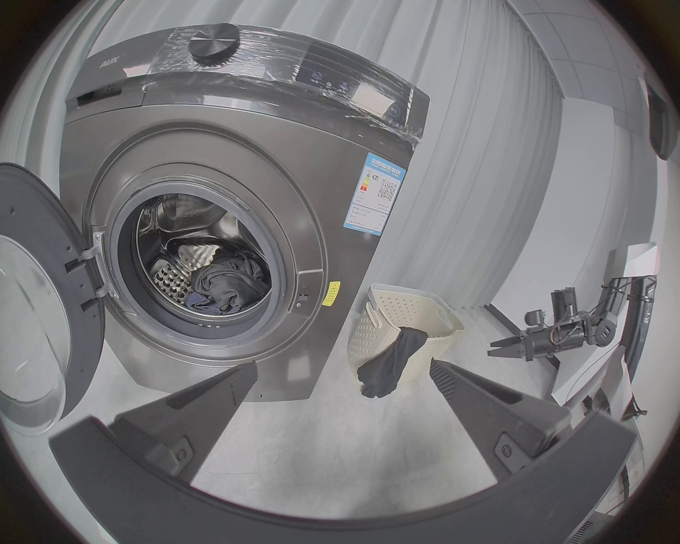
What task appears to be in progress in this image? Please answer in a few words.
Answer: Moving laundry between a basket and a washing machine.
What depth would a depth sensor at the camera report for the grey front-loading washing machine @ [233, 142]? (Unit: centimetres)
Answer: 17.4
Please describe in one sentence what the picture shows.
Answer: A fisheye view past a pair of dark gripper jaws shows a grey front-loading appliance with its round door open and dark fabric inside, beside a cream perforated basket with a black cloth draped over its edge, with another robotic gripper visible at the right.
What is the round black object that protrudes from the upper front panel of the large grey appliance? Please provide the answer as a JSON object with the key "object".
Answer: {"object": "control knob"}
